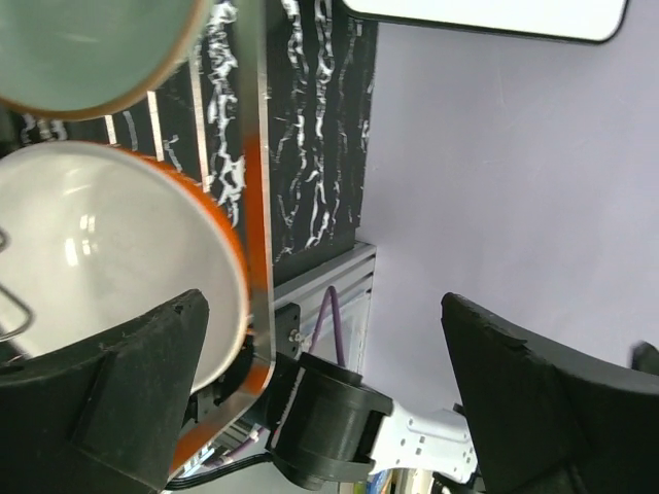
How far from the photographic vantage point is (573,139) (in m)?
0.458

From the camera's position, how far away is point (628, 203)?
450 millimetres

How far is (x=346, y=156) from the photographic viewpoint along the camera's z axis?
480mm

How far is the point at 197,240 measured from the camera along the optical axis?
0.522ft

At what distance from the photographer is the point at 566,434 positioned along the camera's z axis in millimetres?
73

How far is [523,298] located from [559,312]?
46 mm

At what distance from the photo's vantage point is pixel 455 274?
57.3 centimetres

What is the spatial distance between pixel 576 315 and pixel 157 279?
1.701 ft

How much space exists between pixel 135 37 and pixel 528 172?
47.8cm

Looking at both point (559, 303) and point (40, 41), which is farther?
point (559, 303)

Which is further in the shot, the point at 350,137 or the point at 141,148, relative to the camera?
the point at 350,137

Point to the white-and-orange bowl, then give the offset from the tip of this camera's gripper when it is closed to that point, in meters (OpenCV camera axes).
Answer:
(92, 257), offset (-0.108, -0.016, 0.034)

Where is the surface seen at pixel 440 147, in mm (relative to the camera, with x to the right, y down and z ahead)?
(145, -137, 531)

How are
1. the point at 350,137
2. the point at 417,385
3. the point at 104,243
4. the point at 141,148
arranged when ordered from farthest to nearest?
1. the point at 417,385
2. the point at 350,137
3. the point at 141,148
4. the point at 104,243

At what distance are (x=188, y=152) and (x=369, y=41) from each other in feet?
0.956

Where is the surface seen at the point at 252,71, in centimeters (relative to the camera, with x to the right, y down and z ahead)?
(-3.3, -7.7, 17.0)

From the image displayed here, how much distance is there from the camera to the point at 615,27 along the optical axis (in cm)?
39.6

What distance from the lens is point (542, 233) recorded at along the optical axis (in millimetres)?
503
